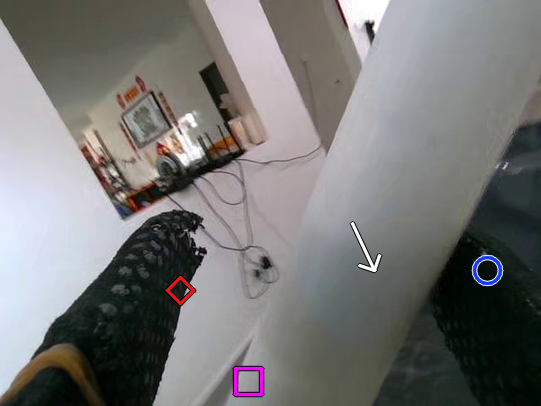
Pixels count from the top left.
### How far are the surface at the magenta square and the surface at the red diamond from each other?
That's roughly 29 millimetres.

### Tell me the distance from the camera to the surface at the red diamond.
It's roughly 77 millimetres from the lens.

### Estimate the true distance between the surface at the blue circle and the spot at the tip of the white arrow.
roughly 24 millimetres

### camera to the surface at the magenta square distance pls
Depth: 84 millimetres.

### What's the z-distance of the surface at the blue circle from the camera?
71 millimetres.

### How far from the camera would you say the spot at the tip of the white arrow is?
The spot at the tip of the white arrow sits about 71 millimetres away.

